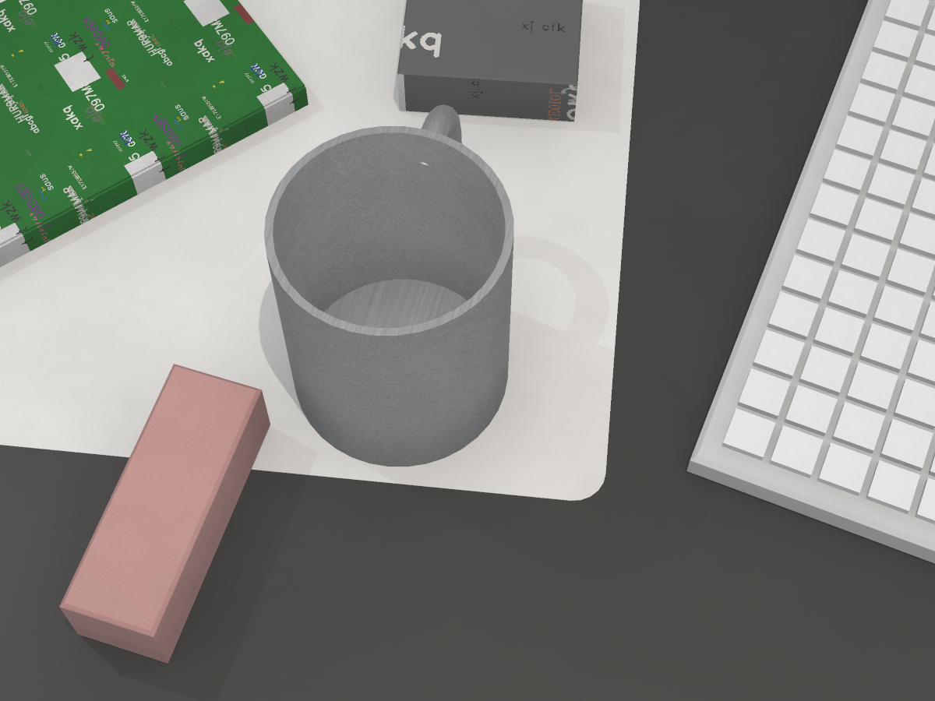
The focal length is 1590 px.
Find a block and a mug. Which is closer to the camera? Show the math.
Block: at (167, 514), depth ≈ 57.6 cm
Mug: at (394, 266), depth ≈ 64.9 cm
Comparison: 57.6 < 64.9
Closer: block
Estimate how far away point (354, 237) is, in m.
0.62
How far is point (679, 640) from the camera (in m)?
0.59
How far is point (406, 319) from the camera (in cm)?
64.8
